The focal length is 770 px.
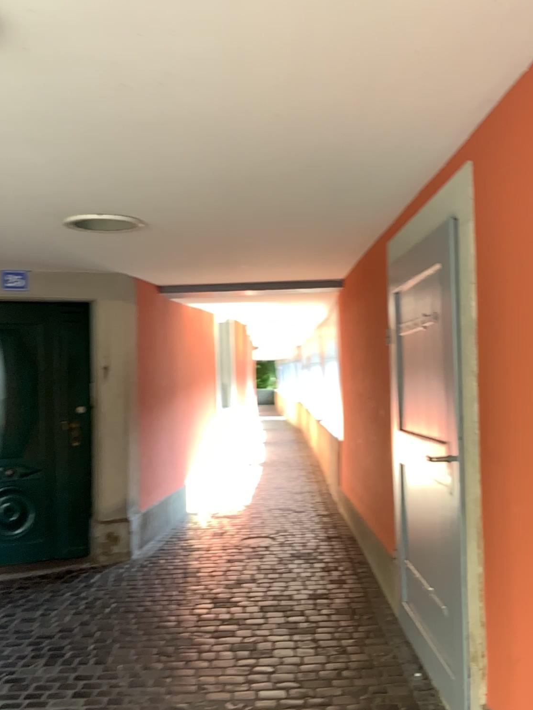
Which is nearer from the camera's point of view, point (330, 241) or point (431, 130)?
point (431, 130)

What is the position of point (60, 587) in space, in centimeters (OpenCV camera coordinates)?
(-127, 143, 475)

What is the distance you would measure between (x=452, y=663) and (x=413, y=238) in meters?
1.75

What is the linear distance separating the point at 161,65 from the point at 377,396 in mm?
3283

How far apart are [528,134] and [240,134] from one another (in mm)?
924

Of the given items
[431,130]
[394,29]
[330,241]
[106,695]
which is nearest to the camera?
[394,29]

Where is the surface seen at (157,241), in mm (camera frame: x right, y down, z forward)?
(-619, -643, 4419)

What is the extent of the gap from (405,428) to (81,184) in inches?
72.3

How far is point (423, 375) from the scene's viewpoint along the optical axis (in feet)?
10.8

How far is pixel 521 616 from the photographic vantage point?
2121mm

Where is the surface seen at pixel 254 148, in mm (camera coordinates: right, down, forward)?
(-40, -709, 2667)

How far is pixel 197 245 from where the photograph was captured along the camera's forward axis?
4.64 m

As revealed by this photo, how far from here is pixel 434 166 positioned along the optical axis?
2.91 meters

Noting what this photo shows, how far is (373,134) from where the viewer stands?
2.53 metres

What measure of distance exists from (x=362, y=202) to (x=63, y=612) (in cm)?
274

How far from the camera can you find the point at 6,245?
4375 millimetres

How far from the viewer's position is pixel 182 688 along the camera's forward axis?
326 centimetres

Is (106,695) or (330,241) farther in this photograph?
(330,241)

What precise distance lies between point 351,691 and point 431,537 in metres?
0.73

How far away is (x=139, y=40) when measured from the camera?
1801 millimetres

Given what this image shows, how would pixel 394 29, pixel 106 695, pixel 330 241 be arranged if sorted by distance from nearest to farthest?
pixel 394 29
pixel 106 695
pixel 330 241

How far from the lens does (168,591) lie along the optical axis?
457 centimetres
